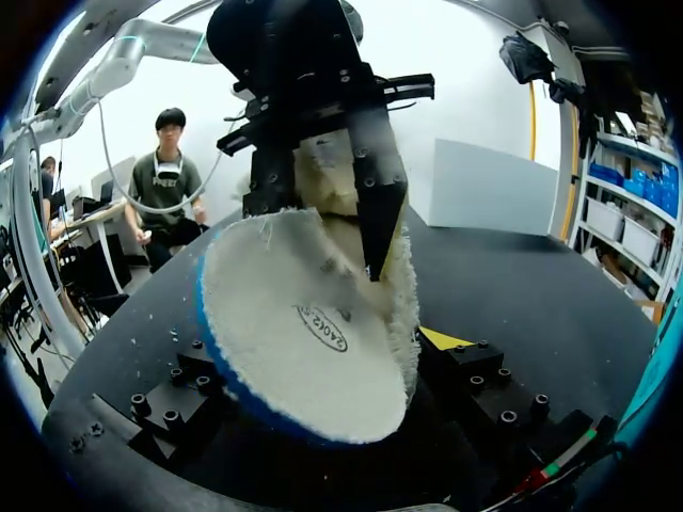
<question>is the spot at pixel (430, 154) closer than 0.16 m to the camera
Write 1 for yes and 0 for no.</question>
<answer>0</answer>
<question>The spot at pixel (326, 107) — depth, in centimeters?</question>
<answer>10.3 cm</answer>
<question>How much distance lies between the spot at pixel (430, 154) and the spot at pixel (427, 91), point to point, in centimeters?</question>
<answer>24.3 cm</answer>
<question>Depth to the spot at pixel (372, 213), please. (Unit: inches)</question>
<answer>3.6 in</answer>
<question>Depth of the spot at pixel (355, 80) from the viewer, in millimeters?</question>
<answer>95 mm</answer>
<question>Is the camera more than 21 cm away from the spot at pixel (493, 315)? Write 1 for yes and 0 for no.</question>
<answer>0</answer>
